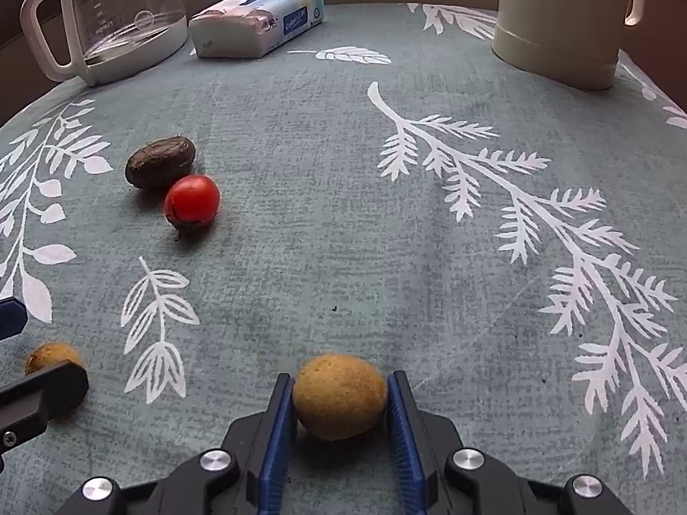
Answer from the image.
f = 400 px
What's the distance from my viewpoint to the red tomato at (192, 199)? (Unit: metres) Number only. 0.170
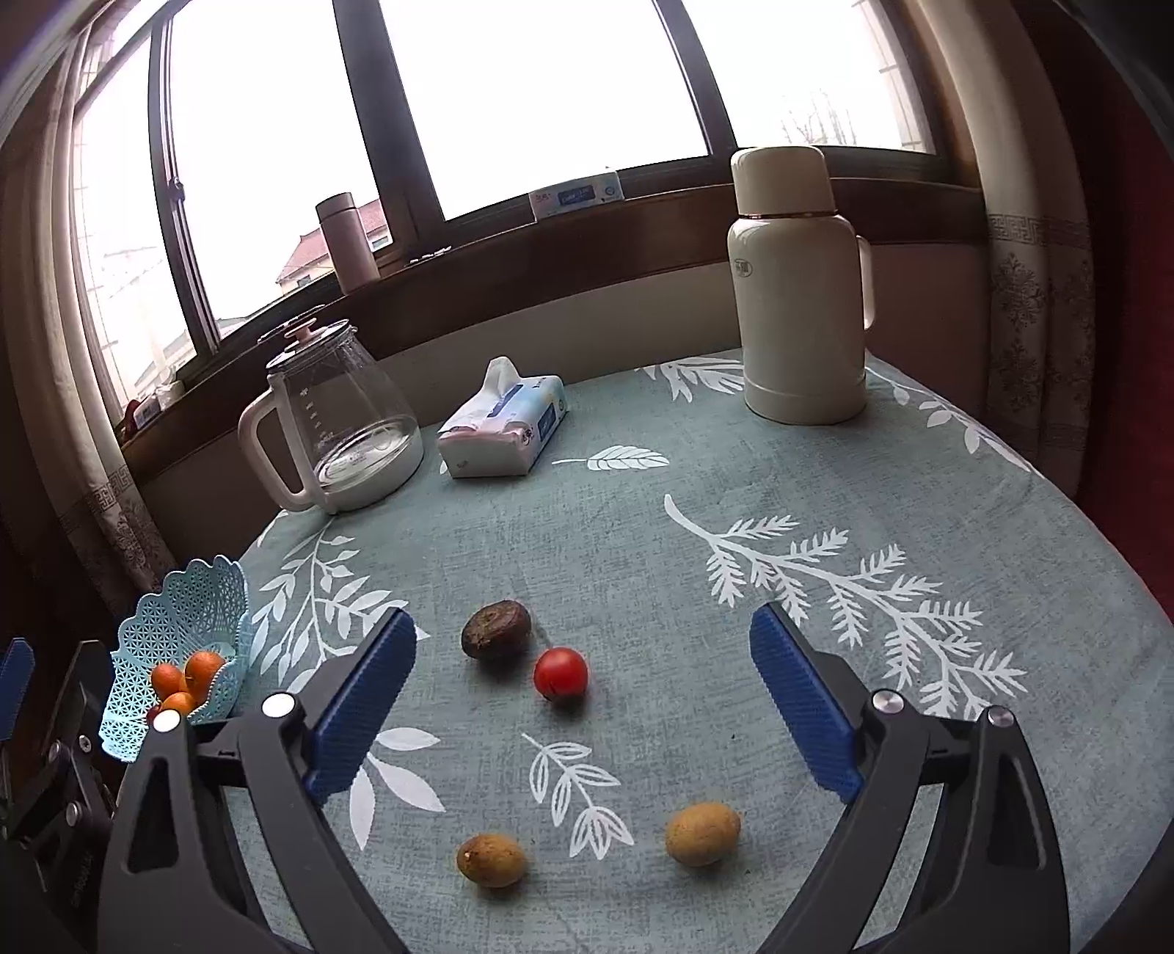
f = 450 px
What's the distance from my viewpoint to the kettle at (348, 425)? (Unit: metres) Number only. 0.431
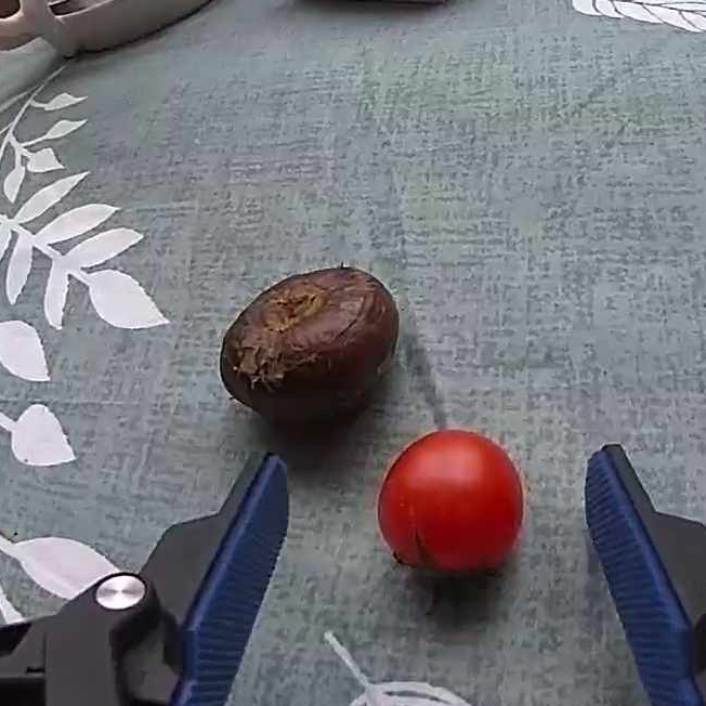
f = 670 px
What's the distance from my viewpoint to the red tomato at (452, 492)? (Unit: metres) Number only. 0.113
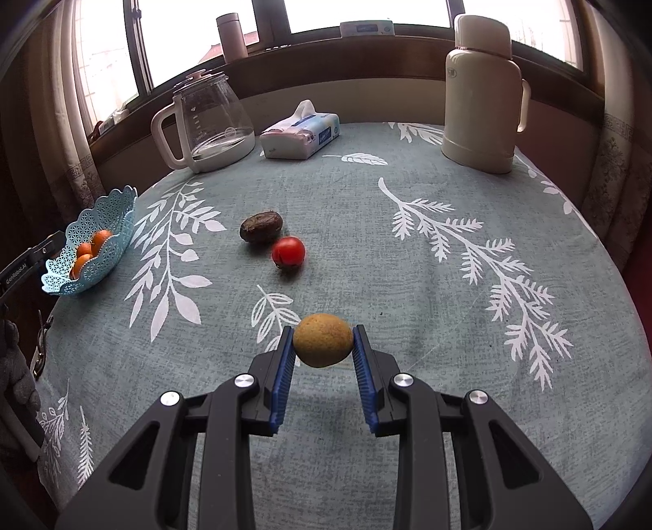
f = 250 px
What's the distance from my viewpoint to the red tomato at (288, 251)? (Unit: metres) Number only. 0.196
